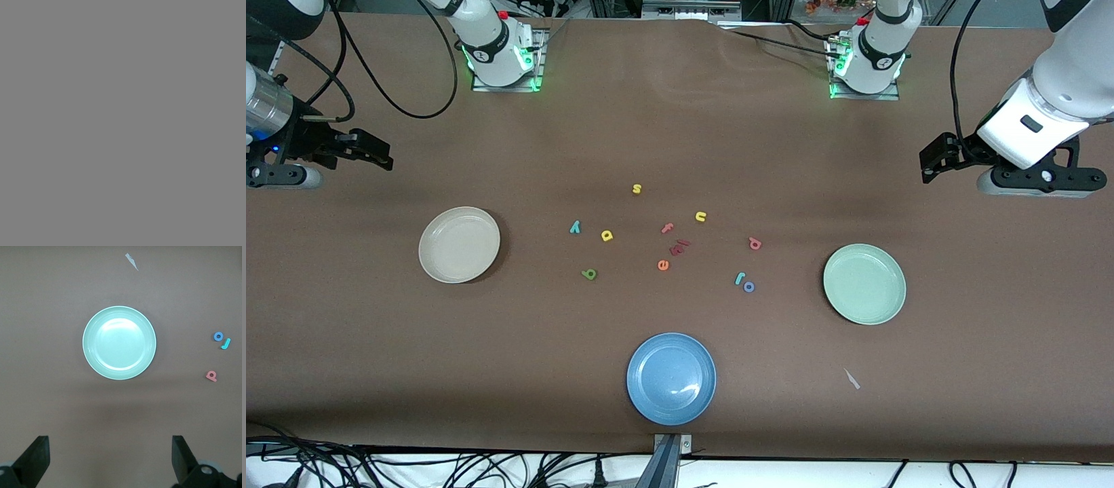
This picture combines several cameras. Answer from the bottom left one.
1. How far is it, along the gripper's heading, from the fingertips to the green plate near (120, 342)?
0.420 m
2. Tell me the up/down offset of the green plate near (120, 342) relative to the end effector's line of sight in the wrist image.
up 0.077 m
